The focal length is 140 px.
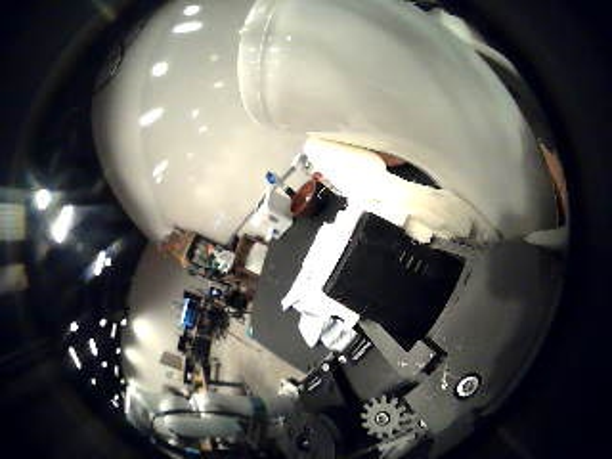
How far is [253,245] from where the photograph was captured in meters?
1.605

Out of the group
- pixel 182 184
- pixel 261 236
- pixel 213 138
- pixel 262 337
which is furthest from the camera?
pixel 261 236

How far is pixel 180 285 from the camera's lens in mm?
4149

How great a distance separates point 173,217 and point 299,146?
2.273 metres

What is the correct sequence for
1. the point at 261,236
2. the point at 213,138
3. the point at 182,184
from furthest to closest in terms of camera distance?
1. the point at 261,236
2. the point at 182,184
3. the point at 213,138

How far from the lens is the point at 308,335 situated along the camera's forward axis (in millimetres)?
336

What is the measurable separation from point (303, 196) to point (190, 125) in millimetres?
909

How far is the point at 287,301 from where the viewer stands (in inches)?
19.50

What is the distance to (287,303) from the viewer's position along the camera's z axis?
1.594ft

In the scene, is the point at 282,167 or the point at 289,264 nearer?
the point at 289,264

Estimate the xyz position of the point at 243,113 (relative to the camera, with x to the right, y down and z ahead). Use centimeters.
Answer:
(-32.4, -61.3, 61.2)

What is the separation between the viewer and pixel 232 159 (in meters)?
0.877

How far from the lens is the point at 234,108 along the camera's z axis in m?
0.584

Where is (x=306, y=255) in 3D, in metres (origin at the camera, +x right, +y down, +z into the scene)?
(0.011, 0.110, 0.567)

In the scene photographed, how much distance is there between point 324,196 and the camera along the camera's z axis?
664mm

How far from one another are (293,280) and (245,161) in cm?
80.9

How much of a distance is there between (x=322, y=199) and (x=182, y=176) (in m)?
1.336

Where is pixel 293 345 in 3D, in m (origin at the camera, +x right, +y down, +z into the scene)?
(-0.034, 0.379, 0.383)

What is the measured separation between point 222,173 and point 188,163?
0.353 m

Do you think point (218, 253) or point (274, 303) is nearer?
point (274, 303)

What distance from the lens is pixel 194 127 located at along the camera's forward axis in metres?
0.668

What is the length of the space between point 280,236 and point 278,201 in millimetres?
205
